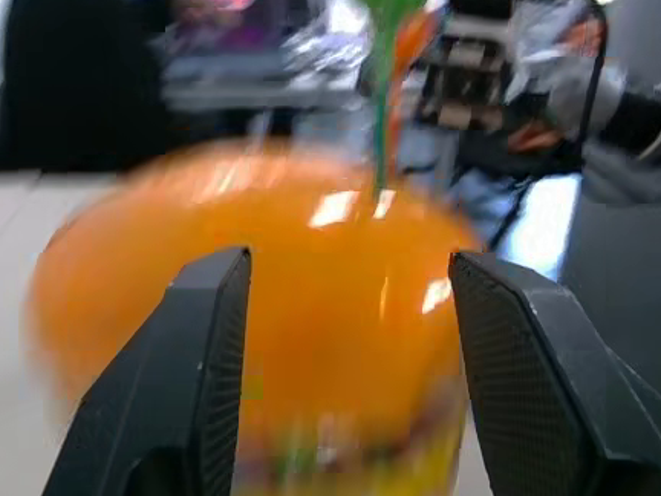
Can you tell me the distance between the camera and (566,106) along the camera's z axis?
42.2cm

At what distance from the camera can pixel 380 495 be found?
0.16 meters

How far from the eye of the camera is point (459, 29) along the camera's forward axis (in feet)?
1.20

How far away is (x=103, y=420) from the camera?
0.204ft

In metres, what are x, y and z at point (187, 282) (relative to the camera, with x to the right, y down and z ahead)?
(-0.019, 0.005, 0.081)

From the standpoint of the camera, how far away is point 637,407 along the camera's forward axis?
6.3 centimetres

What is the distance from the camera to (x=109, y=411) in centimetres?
6.3

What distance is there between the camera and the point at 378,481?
6.17 inches

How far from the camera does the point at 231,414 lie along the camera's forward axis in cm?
7.9

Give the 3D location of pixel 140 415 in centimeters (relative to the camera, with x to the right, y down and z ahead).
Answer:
(-2.0, 1.7, 6.2)

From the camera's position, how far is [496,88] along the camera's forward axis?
38.4 centimetres

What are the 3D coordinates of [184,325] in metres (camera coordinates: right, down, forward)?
(-0.018, 0.009, 0.073)
